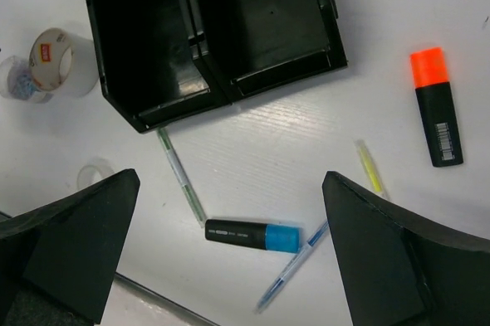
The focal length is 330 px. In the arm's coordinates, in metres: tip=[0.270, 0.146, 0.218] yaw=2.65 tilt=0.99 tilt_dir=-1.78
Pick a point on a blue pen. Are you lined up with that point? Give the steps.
Blue pen: pixel (306, 250)
Where the gripper would land if lowered straight down: (312, 167)
Gap right in the picture: about -0.006 m
Gap up in the picture: about -0.084 m
Picture right, in the arm's axes = (cos(yaw), sin(yaw)) = (cos(2.65), sin(2.65)) = (-0.882, 0.472)
Picture up, in the arm's axes = (-sin(yaw), cos(yaw)) = (-0.472, -0.882)
Move = gap right * picture right + gap up * picture up = -0.006 * (-0.882, 0.472) + (-0.084) * (-0.472, -0.882) = (0.045, 0.071) m
Goal = tip + move = (0.270, 0.146) + (0.045, 0.071) = (0.315, 0.217) m
Distance to move = sqrt(0.045^2 + 0.071^2) = 0.084 m
Lined up (within 0.02 m)? 0.084 >= 0.02, so no
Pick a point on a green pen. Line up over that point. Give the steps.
Green pen: pixel (176, 165)
Where the gripper would land if lowered straight down: (312, 167)
Gap right in the picture: about -0.161 m
Gap up in the picture: about -0.001 m
Picture right, in the arm's axes = (cos(yaw), sin(yaw)) = (cos(2.65), sin(2.65)) = (-0.882, 0.472)
Picture up, in the arm's axes = (-sin(yaw), cos(yaw)) = (-0.472, -0.882)
Move = gap right * picture right + gap up * picture up = -0.161 * (-0.882, 0.472) + (-0.001) * (-0.472, -0.882) = (0.142, -0.075) m
Goal = tip + move = (0.270, 0.146) + (0.142, -0.075) = (0.412, 0.071) m
Distance to move = sqrt(0.142^2 + (-0.075)^2) = 0.161 m
Lined up to begin with (within 0.02 m)? 0.161 >= 0.02, so no
